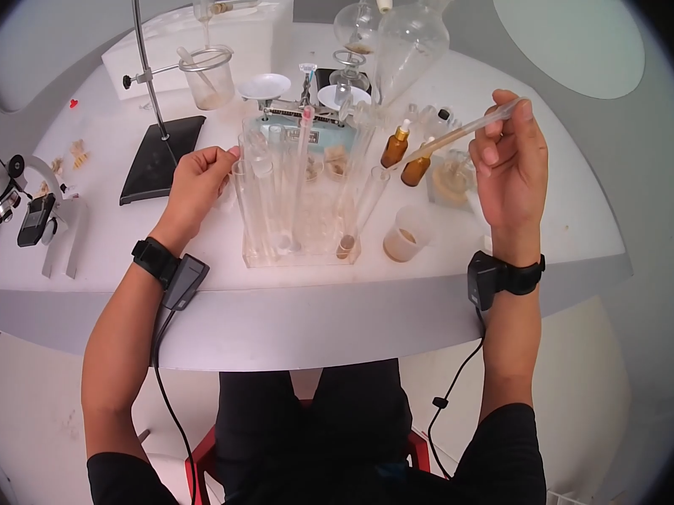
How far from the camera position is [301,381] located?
1.883 ft

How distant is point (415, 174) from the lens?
39.4cm

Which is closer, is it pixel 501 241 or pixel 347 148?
pixel 501 241

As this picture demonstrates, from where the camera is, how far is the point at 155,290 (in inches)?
9.75

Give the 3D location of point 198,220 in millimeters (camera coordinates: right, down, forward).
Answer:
(-169, -41, 284)

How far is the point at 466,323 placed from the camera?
0.348 meters

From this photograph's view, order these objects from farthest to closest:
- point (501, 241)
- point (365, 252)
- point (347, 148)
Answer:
point (347, 148), point (365, 252), point (501, 241)

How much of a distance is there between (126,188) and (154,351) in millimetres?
277

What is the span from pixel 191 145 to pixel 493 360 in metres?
0.612

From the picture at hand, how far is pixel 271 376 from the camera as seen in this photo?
539 mm

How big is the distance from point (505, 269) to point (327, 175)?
281 mm

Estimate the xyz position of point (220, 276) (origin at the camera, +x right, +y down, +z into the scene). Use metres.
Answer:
(-0.148, 0.030, 0.307)

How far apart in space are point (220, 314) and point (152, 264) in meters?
0.105

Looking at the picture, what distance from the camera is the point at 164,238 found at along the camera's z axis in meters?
0.251

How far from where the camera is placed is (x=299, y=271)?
326mm

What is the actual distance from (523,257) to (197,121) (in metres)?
0.552

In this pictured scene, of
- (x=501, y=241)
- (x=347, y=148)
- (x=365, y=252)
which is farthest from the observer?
(x=347, y=148)

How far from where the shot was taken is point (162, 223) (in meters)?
0.254

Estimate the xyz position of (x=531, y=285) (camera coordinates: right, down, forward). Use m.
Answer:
(0.222, 0.035, 0.232)

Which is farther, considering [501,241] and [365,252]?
[365,252]

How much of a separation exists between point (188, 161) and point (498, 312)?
17.45 inches

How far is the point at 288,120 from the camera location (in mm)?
385
